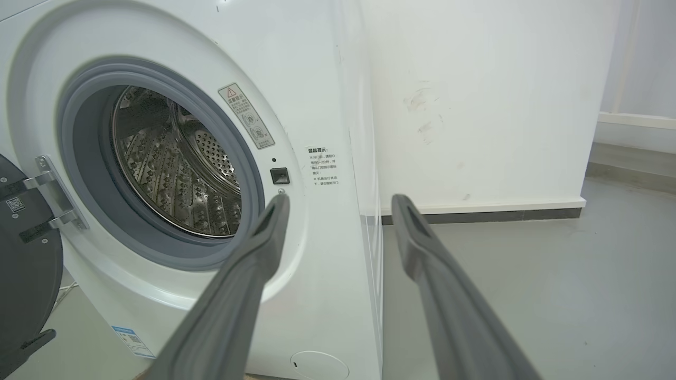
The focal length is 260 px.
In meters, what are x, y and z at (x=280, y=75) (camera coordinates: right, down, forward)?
(-0.057, -0.113, 0.265)

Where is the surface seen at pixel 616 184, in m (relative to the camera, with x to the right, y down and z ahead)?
(1.143, -0.008, 1.009)

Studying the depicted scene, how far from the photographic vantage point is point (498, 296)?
66.6cm

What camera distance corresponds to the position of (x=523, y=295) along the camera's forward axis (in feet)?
2.147

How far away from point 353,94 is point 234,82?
0.139 meters

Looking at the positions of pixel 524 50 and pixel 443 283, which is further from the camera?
pixel 524 50

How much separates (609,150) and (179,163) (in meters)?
1.801

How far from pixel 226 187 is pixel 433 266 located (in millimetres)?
826

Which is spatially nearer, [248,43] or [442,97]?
[248,43]

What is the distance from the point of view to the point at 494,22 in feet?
2.307

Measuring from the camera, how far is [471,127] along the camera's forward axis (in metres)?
0.827

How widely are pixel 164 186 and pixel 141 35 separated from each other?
1.664 feet

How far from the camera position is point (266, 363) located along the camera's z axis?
525 millimetres

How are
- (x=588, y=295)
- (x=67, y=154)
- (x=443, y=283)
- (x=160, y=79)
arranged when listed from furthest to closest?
(x=588, y=295), (x=67, y=154), (x=160, y=79), (x=443, y=283)

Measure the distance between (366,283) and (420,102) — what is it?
65.0cm

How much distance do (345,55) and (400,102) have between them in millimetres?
620

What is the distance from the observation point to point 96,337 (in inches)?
28.59

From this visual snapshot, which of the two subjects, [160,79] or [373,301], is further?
[373,301]

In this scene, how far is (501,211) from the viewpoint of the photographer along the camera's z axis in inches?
35.89

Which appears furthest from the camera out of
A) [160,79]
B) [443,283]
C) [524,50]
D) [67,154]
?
[524,50]

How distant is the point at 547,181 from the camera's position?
2.771 feet

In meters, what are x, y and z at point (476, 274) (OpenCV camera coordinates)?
(0.406, 0.254, 0.747)

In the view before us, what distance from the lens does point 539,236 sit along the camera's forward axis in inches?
32.79
